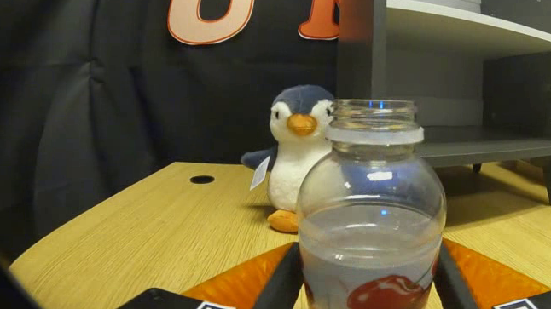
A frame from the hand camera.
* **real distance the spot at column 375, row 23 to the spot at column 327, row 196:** 9.0 inches
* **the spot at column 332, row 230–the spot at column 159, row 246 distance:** 12.4 inches
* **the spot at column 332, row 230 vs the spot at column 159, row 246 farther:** The spot at column 159, row 246
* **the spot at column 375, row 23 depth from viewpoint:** 9.2 inches
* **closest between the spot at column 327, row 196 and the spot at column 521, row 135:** The spot at column 327, row 196
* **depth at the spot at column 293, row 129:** 13.6 inches
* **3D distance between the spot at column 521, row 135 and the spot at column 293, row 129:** 15.5 inches
